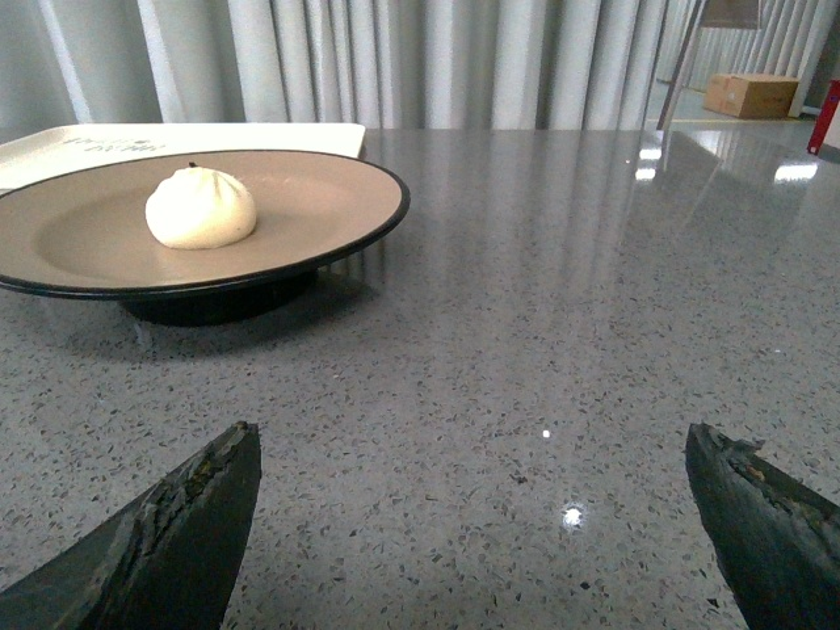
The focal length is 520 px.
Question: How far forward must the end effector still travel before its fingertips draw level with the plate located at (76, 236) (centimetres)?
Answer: 19.7 centimetres

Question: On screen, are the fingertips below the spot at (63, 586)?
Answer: nope

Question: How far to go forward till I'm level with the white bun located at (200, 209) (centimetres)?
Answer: 18.8 centimetres

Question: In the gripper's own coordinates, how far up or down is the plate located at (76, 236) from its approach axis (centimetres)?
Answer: down: 3.4 centimetres

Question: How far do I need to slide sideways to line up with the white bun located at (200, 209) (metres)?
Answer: left: 0.124 metres

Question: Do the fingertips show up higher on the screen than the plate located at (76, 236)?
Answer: nope

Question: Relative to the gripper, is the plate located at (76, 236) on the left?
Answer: yep

